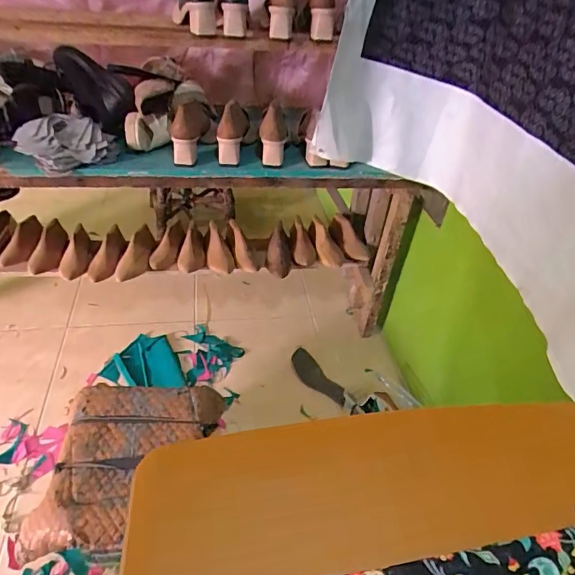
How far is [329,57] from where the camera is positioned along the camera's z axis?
42.87 inches

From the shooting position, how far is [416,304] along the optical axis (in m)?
1.29

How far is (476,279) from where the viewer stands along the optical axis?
1.09m

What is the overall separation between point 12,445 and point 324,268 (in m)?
1.00

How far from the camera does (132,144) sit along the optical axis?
103.3 cm

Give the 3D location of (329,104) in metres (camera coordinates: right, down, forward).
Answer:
(0.092, -0.397, 0.979)

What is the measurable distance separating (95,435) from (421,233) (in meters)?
0.91

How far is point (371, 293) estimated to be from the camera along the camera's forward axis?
1.37 metres

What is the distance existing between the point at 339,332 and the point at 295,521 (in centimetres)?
114.9

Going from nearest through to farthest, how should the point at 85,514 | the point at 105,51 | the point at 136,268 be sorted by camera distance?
the point at 85,514 < the point at 105,51 < the point at 136,268

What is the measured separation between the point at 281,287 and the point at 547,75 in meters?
1.01

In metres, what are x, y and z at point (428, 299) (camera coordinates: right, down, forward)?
(0.391, 0.033, 1.254)

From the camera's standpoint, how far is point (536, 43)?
0.75 metres

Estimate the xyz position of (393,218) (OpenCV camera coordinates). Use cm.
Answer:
(28.0, -18.4, 119.9)

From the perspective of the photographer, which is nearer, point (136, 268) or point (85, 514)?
point (85, 514)

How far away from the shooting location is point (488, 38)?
86.9 centimetres

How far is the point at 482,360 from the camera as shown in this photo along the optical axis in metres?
1.09

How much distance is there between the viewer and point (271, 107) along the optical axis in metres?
1.01

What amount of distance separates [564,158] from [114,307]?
52.62 inches

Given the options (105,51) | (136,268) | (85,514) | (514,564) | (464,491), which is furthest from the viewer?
(136,268)

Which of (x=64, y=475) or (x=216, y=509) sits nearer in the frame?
(x=216, y=509)

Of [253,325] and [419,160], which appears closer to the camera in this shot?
[419,160]

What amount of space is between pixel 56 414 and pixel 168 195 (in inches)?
32.97
